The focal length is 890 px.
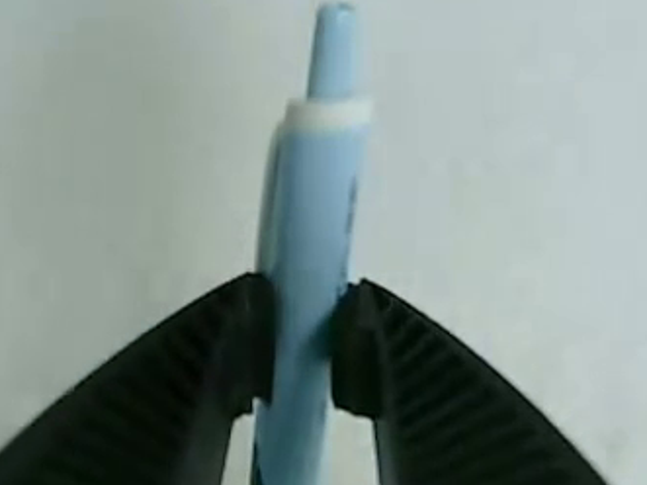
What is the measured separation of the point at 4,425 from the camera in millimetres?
317

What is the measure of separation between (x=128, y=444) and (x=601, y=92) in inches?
9.35

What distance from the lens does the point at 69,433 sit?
0.10 metres

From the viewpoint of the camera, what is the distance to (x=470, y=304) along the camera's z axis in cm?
29.3

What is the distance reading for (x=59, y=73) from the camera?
33.5 cm

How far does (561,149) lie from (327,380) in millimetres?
178

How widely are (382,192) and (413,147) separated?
19 mm

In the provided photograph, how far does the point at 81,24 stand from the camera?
0.34 meters

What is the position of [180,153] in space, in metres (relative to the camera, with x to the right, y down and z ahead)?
(-0.052, -0.032, 0.320)

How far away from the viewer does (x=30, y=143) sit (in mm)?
333

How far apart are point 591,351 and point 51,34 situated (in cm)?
22.9

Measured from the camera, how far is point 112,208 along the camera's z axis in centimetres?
32.2

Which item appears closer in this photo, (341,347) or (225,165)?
(341,347)

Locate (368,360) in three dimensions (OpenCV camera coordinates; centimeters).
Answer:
(0.6, 1.7, 12.9)

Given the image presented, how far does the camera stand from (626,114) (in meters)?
0.29

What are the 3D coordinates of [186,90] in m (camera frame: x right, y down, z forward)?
(-0.051, -0.056, 0.324)

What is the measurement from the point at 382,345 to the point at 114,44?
0.24 meters

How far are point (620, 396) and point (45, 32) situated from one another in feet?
0.81

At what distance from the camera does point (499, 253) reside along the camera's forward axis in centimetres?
29.4
